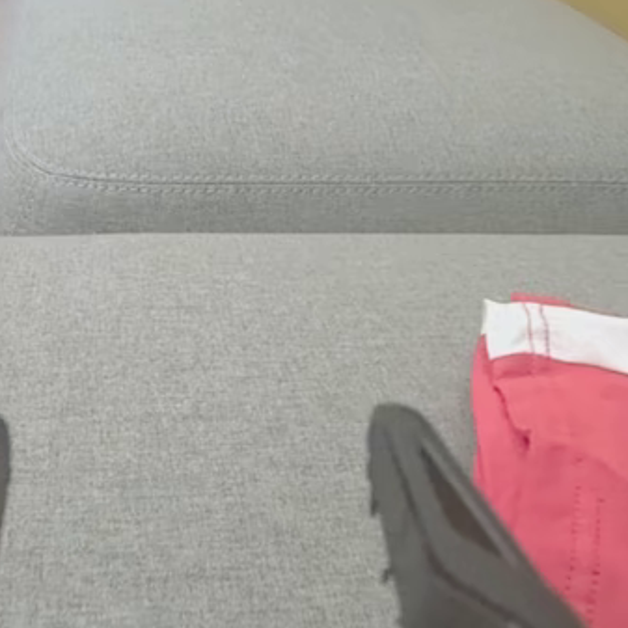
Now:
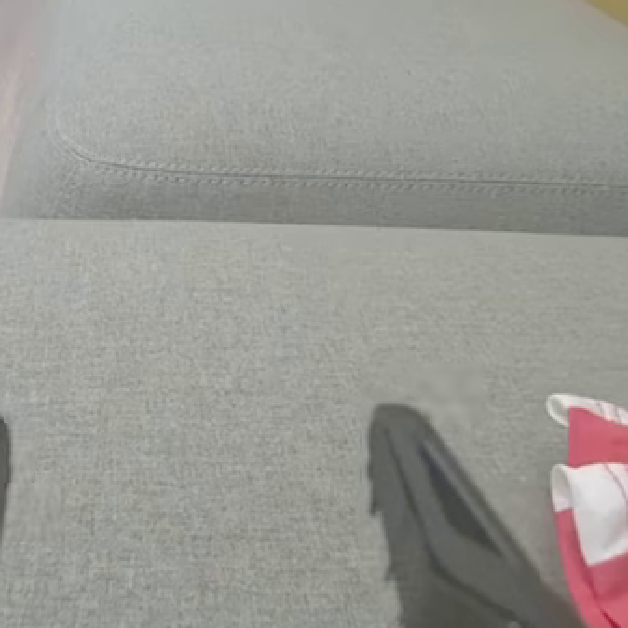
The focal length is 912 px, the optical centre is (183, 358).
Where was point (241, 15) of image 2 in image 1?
[201, 19]
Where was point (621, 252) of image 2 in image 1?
[591, 252]
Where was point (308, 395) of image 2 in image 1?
[270, 418]
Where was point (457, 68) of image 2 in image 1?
[421, 66]
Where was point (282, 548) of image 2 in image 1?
[243, 587]
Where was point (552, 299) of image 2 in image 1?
hidden
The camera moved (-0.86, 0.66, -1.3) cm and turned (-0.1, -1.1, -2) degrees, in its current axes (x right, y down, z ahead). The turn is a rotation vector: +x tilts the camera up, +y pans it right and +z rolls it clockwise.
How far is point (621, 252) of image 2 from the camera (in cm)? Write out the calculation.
Same point in image 1: (591, 252)
Lens distortion: small
With the camera's turn undone = (591, 252) rotated by (0.1, 1.1, 2) degrees = (616, 264)
Parallax in y = 264 − 252 = 12 px
Pixels from centre = 264 − 358 = -94 px
Depth = (focal length × move down − pixels from centre × move ahead) ÷ parallax = (912 × 0.66 − (-94) × (-1.3)) ÷ 12 = (601.92 − 122.2) ÷ 12 = 479.72 ÷ 12 = 40.0 cm
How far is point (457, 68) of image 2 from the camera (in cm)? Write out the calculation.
Same point in image 1: (421, 66)
Lens distortion: small
With the camera's turn undone = (421, 66) rotated by (0.1, 1.1, 2) degrees = (450, 72)
Parallax in x = 450 − 457 = -7 px, too small to triangulate
Depth ≈ 63.6 cm
